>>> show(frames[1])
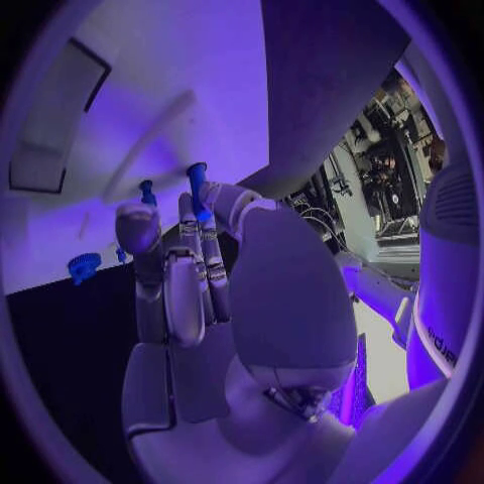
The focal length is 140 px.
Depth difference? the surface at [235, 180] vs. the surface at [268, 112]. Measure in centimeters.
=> about 10.0 centimetres
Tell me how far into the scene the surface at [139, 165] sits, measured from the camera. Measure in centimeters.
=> about 7.9 centimetres
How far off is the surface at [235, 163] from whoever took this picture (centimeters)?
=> about 15.8 centimetres
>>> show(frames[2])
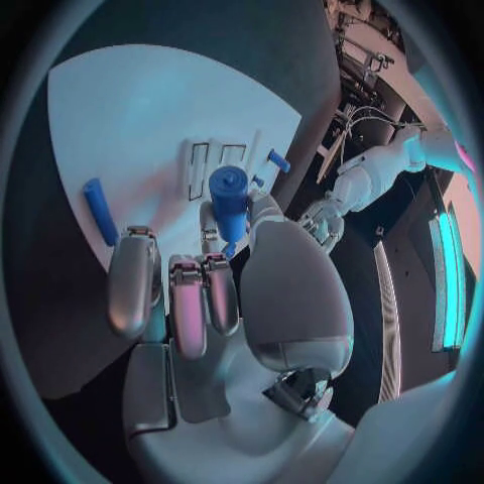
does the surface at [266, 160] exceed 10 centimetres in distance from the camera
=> yes
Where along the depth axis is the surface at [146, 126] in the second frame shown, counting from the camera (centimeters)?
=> about 7.7 centimetres
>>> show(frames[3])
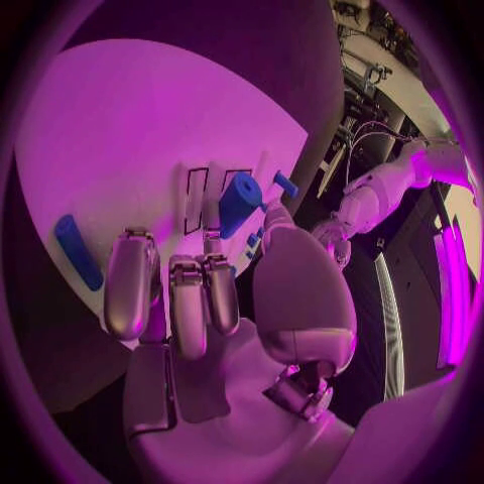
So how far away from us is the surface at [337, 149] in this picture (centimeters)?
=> about 109.6 centimetres
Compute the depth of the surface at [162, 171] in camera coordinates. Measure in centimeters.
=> about 8.6 centimetres
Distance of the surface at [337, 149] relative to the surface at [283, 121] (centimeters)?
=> about 153.2 centimetres
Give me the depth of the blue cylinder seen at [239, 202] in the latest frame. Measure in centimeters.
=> about 11.2 centimetres
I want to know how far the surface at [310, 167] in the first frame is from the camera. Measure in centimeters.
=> about 32.2 centimetres
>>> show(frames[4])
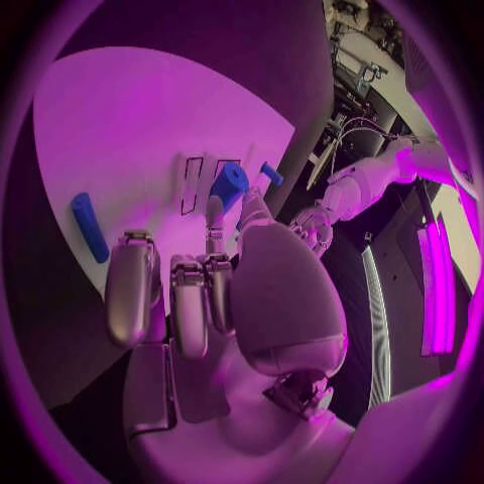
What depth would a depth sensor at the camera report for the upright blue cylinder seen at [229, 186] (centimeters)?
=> about 13.4 centimetres
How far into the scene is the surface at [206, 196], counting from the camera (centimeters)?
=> about 15.9 centimetres
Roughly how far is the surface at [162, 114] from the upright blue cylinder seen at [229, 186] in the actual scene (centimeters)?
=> about 8.3 centimetres
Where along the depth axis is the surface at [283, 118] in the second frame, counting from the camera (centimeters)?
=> about 20.0 centimetres
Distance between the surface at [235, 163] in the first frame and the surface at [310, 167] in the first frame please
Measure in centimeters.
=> about 27.5 centimetres
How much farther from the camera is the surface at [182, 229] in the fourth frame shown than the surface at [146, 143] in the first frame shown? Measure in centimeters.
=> 10.7 centimetres
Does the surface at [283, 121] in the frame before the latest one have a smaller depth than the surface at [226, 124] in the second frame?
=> no
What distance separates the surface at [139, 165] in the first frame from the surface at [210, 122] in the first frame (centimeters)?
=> about 6.0 centimetres
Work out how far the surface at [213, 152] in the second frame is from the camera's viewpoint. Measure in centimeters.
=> about 13.2 centimetres
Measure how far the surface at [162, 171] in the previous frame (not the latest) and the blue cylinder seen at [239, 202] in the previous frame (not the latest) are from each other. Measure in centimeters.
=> about 6.6 centimetres
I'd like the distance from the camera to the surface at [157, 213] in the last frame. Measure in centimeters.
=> about 12.8 centimetres
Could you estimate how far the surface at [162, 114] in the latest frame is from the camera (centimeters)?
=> about 7.5 centimetres
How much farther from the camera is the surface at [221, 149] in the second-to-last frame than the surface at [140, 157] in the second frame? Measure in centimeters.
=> 2.7 centimetres
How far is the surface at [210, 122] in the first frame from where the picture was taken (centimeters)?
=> about 8.6 centimetres
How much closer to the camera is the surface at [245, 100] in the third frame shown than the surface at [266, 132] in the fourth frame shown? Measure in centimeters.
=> 9.0 centimetres
